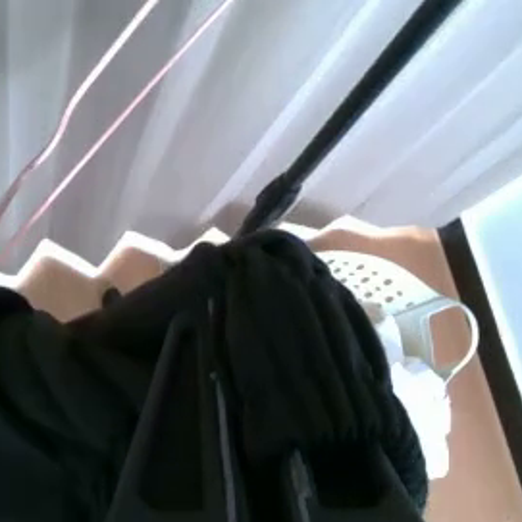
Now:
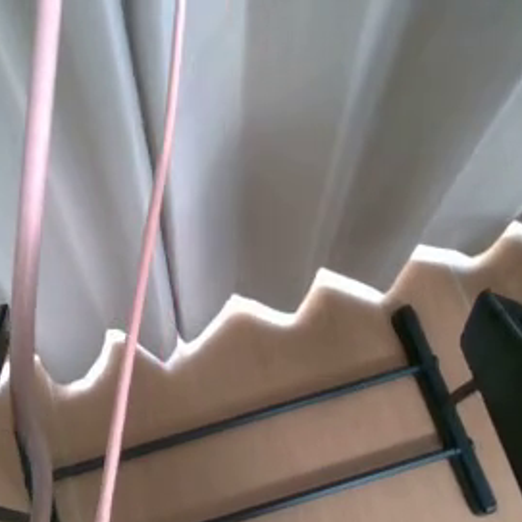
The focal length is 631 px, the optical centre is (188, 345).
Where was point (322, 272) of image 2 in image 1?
[45, 242]
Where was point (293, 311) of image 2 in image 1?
[15, 273]
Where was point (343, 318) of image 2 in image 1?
[62, 291]
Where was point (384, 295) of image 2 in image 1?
[97, 273]
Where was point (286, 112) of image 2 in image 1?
out of view
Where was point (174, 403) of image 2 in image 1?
out of view
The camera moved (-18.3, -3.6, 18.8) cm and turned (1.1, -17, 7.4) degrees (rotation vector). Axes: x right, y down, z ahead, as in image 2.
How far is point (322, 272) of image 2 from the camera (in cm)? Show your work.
Match in image 1: (45, 242)
Lens distortion: small
With the camera's turn undone = (45, 242) rotated by (-1.1, 17, -7.4) degrees = (223, 264)
Shift in x = 223 − 322 = -99 px
Pixels from centre = 223 − 188 = 35 px
Depth = (focal length × move right − pixels from centre × move ahead) ÷ shift = (631 × (-18.3) − 35 × 18.8) ÷ (-99) = (-11547.3 − 658) ÷ (-99) = -12205.3 ÷ (-99) = 123.3 cm
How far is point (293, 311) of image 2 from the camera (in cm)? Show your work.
Match in image 1: (15, 273)
Lens distortion: small
With the camera's turn undone = (15, 273) rotated by (-1.1, 17, -7.4) degrees = (199, 298)
Shift in x = 199 − 293 = -94 px
Pixels from centre = 199 − 188 = 11 px
Depth = (focal length × move right − pixels from centre × move ahead) ÷ shift = (631 × (-18.3) − 11 × 18.8) ÷ (-94) = (-11547.3 − 206.8) ÷ (-94) = -11754.1 ÷ (-94) = 125.0 cm
